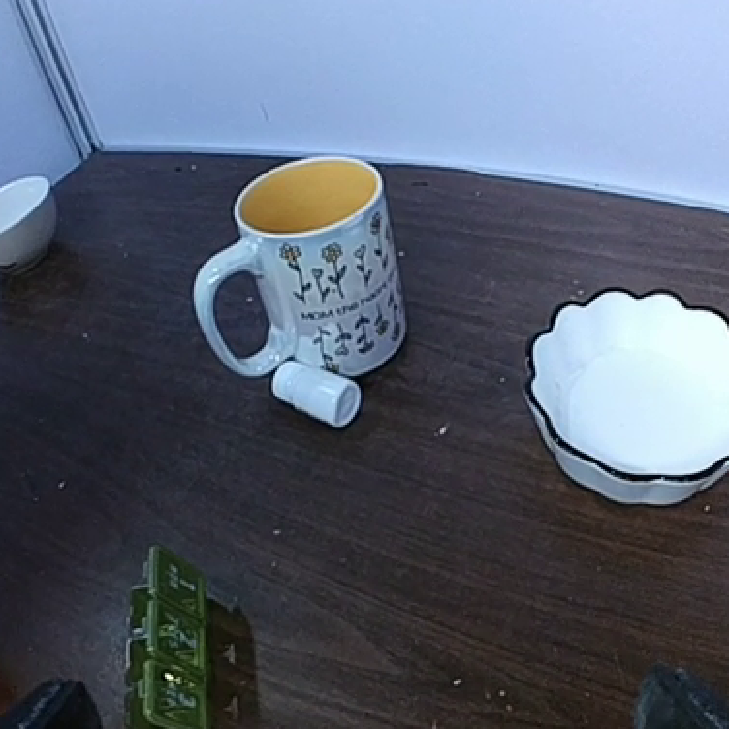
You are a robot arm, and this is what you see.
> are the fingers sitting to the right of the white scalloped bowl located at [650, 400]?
no
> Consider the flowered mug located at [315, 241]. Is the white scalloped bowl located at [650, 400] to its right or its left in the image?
right
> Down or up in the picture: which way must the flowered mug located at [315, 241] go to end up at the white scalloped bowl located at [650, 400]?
down
